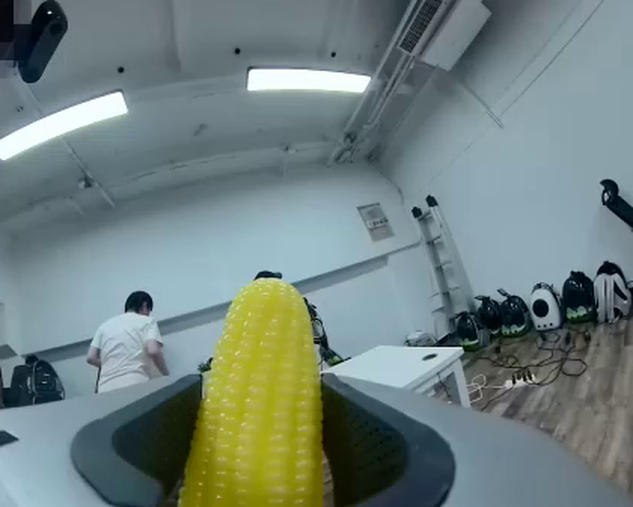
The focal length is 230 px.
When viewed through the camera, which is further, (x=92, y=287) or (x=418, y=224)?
(x=418, y=224)

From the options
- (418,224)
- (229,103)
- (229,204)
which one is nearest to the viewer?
(229,103)

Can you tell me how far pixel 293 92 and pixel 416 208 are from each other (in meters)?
2.312

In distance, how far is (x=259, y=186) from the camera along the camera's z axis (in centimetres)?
286.3

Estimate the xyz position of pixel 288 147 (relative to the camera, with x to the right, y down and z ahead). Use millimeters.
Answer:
(-299, -1298, 2643)

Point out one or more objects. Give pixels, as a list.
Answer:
- cob (250, 467)

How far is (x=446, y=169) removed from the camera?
2855mm

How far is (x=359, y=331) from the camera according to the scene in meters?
2.767

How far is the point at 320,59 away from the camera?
2.060 meters

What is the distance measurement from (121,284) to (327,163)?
3167 mm

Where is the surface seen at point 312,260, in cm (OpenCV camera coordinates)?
(-4.2, 8.2, 277.5)

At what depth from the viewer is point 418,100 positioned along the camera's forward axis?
2.832 m

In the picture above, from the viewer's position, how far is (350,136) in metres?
2.736

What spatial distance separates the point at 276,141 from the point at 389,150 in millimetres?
1920

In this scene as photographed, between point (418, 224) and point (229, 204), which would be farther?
point (418, 224)

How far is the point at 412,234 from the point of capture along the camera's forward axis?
3.502 meters

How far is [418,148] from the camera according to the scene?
3.119m

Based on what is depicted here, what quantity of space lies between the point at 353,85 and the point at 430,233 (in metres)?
2.282
